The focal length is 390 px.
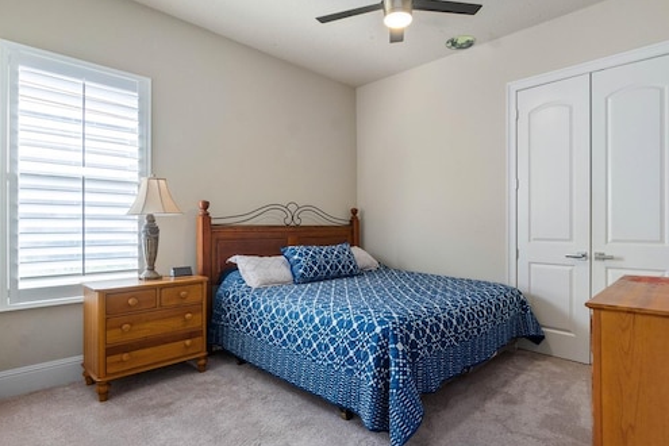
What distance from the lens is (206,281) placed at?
10.1 feet

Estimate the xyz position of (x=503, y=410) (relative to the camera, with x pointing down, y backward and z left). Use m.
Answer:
(1.13, -2.27, -1.03)

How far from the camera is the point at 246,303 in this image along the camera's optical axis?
9.77ft

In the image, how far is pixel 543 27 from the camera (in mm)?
3208

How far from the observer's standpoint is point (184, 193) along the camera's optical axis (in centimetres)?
347

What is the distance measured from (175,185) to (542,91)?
3.21 m

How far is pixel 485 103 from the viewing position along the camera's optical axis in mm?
3579

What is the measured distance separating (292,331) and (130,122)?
2084mm

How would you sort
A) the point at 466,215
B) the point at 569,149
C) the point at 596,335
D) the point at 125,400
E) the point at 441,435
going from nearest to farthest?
the point at 596,335 < the point at 441,435 < the point at 125,400 < the point at 569,149 < the point at 466,215

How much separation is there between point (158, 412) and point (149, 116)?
7.18 ft

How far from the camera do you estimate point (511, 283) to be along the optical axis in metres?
3.38

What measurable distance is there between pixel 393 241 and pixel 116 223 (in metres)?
2.68

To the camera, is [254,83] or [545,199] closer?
[545,199]

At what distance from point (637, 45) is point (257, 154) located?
328cm

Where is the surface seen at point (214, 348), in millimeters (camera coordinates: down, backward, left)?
(1068, -3421, 1010)

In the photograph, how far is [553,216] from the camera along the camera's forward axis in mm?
3146

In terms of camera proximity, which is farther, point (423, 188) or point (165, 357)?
point (423, 188)

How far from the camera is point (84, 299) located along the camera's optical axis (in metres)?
2.87

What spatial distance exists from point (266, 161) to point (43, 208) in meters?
1.85

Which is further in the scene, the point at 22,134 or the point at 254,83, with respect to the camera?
the point at 254,83

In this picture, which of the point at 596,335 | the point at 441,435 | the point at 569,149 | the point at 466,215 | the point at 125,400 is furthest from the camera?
the point at 466,215

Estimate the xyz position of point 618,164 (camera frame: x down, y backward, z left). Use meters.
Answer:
(-0.44, -2.79, -2.15)

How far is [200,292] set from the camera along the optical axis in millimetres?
3045
